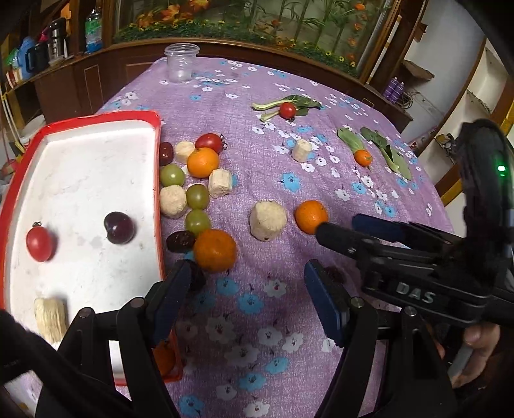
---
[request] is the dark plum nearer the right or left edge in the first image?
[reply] Left.
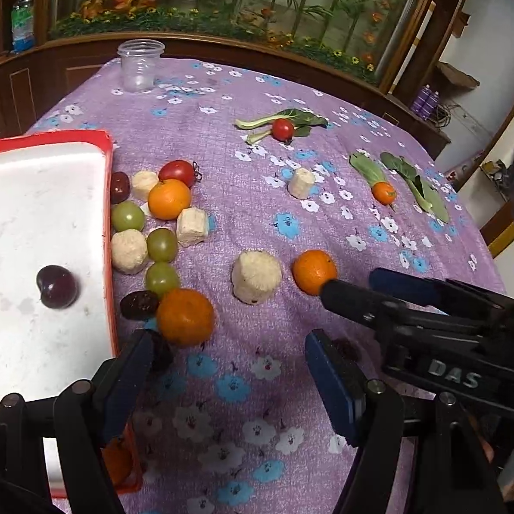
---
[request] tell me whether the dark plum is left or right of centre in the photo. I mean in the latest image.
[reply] Left.
